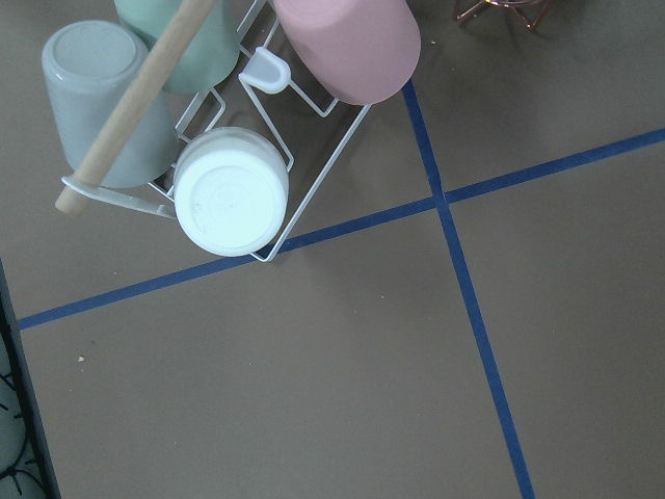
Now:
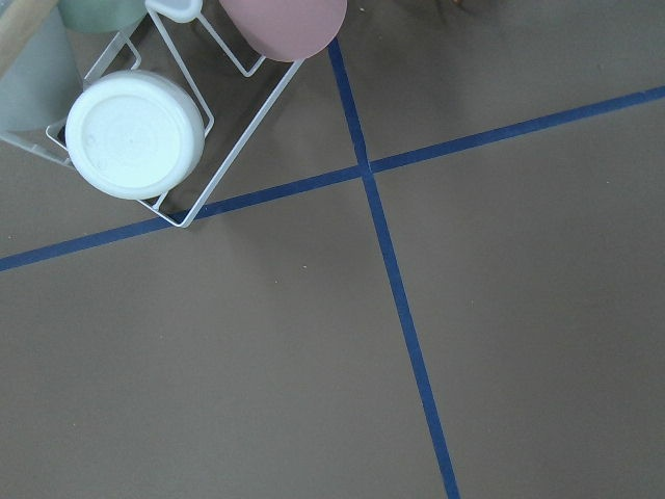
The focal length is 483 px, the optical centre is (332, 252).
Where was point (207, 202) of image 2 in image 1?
[288, 237]
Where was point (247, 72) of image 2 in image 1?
[323, 112]
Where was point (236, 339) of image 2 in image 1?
[319, 366]
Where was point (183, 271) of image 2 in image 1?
[268, 302]
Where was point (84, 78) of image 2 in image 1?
[176, 127]
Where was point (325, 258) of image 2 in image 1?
[402, 288]
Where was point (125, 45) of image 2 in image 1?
[210, 92]
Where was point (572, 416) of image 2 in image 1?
[662, 447]
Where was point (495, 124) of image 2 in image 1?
[573, 149]
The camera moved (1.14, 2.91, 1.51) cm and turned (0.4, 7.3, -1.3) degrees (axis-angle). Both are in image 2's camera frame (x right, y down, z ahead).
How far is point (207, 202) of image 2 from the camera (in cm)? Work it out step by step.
In image 1: (288, 237)
Lens distortion: small
Without the rotation = (288, 237) rotated by (-0.4, -7.3, 1.3) degrees = (225, 238)
Parallax in y = 238 - 202 = 36 px
Pixels from centre = 238 - 252 = -14 px
Depth = (focal length · move down - pixels from centre · move ahead) / parallax = (483 · 2.91 - (-14) · 1.51) / 36 = (1405.53 - (-21.14)) / 36 = 1426.67 / 36 = 39.6 cm
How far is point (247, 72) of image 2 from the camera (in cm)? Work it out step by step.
In image 1: (323, 112)
Lens distortion: small
Without the rotation = (323, 112) rotated by (-0.4, -7.3, 1.3) degrees = (264, 113)
Parallax in y = 113 - 72 = 41 px
Pixels from centre = 113 - 252 = -139 px
Depth = (focal length · move down - pixels from centre · move ahead) / parallax = (483 · 2.91 - (-139) · 1.51) / 41 = (1405.53 - (-209.89)) / 41 = 1615.42 / 41 = 39.4 cm
